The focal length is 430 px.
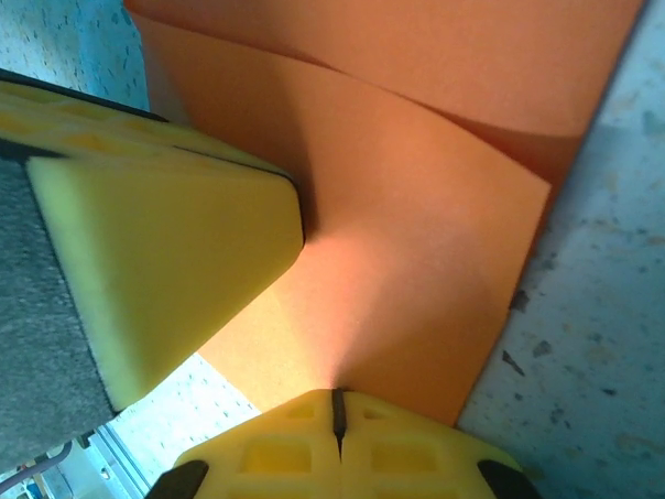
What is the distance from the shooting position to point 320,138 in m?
0.071

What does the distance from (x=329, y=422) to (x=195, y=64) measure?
0.240 ft

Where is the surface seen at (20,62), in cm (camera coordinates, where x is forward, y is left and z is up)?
(16.3, 11.8, 7.1)

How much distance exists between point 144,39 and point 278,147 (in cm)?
4.6

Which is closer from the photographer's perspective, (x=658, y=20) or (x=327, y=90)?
(x=658, y=20)

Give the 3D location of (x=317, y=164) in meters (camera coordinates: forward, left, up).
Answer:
(0.073, 0.002, 0.014)

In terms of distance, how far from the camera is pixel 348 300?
0.080 m

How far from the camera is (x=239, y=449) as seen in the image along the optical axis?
6.6 cm

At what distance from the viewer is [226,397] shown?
137mm

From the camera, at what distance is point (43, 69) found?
5.84 inches

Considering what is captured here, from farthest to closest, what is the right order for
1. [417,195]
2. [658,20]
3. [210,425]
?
1. [210,425]
2. [417,195]
3. [658,20]

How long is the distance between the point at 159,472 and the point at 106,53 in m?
0.221

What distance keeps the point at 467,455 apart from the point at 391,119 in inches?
1.98

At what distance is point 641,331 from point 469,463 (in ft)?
0.096

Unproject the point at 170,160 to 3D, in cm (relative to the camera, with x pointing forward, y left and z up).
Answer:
(6.1, 2.3, 1.3)

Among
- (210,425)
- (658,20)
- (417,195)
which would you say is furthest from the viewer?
(210,425)

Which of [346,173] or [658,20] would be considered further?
[346,173]

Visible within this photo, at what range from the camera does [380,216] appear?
6.8 cm

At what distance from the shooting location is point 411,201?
0.209 ft

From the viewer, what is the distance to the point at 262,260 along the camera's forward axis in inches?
2.79

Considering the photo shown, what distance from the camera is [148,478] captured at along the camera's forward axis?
266mm

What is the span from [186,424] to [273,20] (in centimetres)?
15.8

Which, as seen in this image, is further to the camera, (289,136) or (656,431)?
(289,136)
